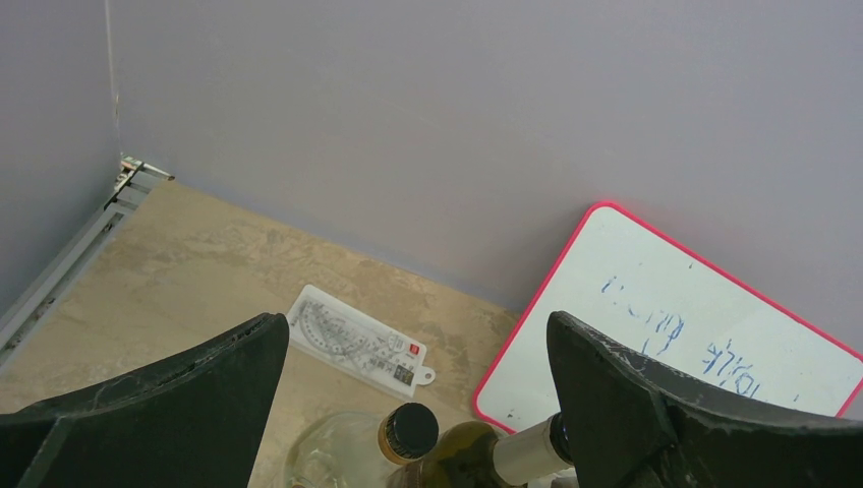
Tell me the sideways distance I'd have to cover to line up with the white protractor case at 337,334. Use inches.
Left: 4.4 inches
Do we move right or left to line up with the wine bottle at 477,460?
Right
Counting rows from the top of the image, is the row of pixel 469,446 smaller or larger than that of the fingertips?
Larger
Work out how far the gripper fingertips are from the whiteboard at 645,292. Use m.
Roughly 0.445 meters
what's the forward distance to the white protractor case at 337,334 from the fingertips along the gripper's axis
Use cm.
Roughly 19.5 centimeters
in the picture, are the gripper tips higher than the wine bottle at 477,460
Yes
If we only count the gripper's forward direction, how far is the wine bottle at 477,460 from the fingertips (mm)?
Roughly 10 millimeters
